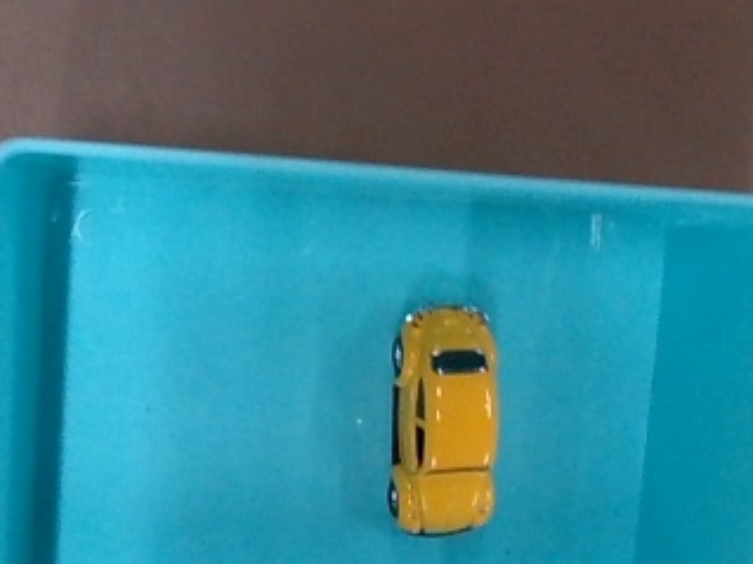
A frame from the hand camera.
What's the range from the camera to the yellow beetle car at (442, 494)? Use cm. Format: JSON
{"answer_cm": 39.8}

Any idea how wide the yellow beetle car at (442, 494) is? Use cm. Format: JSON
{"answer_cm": 4.7}

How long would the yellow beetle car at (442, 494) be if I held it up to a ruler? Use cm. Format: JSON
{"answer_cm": 10.0}

